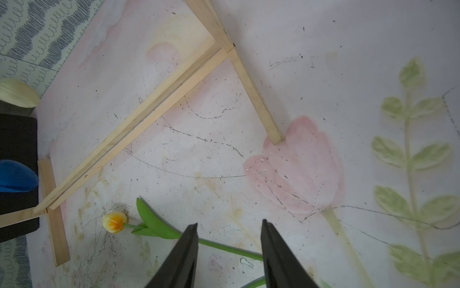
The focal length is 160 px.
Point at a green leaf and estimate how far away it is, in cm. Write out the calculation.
Position in the image: (387, 151)
Edge pixels: (384, 161), (393, 142)
Size in the image = √((393 − 384)² + (161 − 142)²) = 21 px
Physical size ≈ 1.9 cm
Distance = focal length × physical size ÷ size in the image = 160 × 1.9 ÷ 21 = 14.5 cm
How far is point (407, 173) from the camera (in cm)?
14.8
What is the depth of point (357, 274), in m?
0.161
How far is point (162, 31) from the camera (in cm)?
29.1
